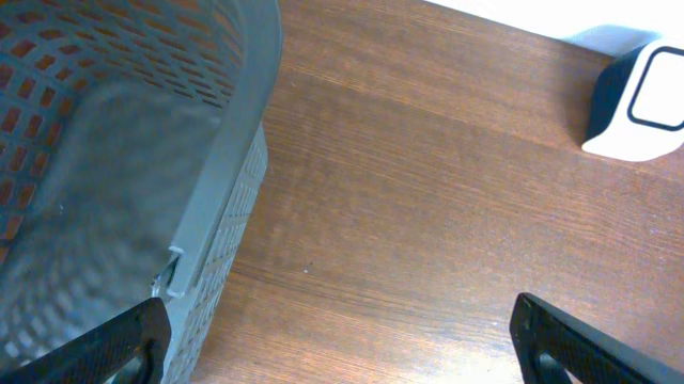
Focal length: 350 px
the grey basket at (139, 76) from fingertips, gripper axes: left: 23.5 cm, up: 1.9 cm, forward: 34.3 cm
